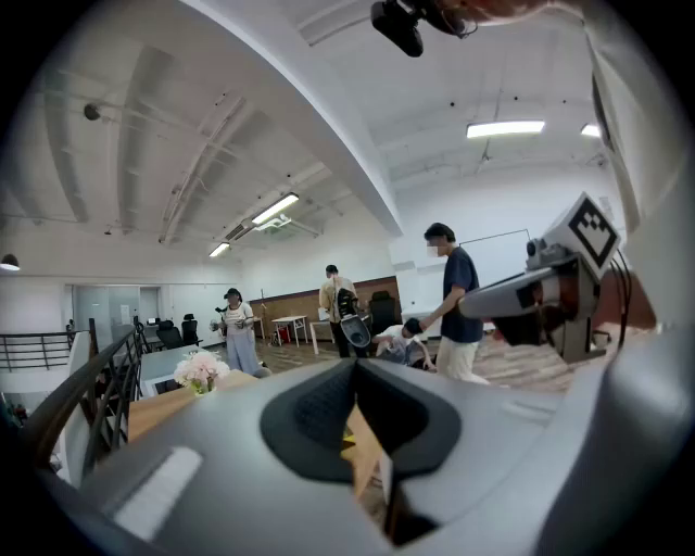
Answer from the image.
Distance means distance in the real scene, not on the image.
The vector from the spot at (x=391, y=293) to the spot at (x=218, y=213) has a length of 4414 millimeters.
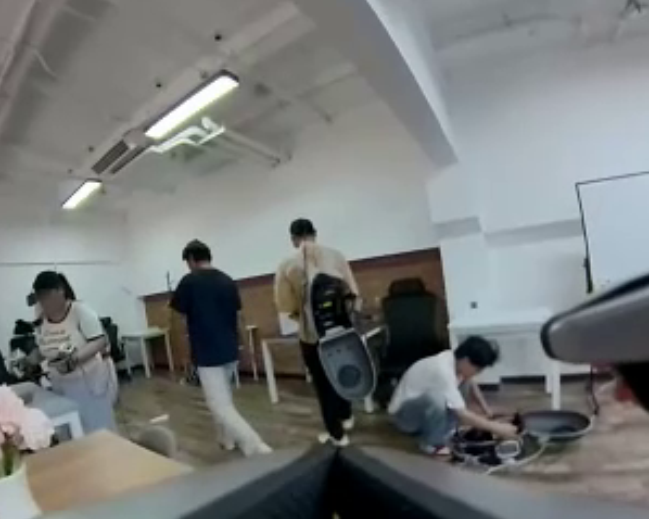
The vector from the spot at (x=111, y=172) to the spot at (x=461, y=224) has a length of 3931 millimeters.
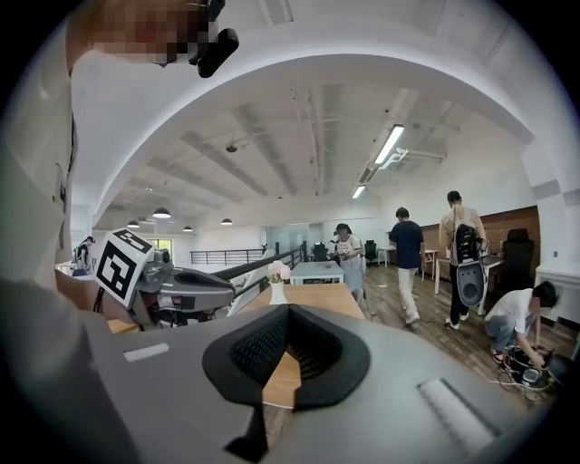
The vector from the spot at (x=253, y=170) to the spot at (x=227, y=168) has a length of 874 millimeters.
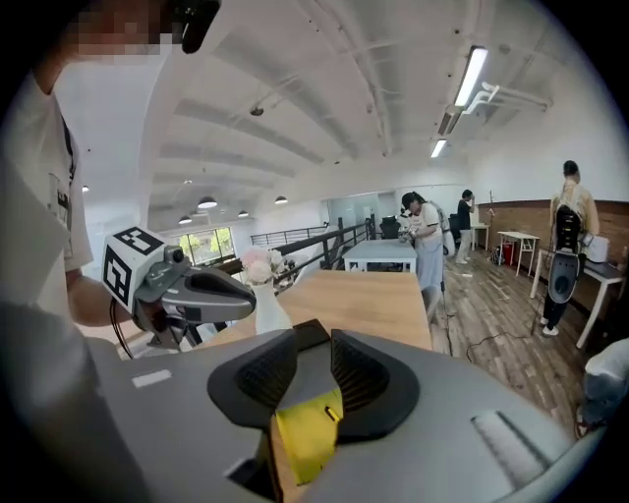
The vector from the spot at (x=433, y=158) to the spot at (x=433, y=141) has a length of 728 millimeters.
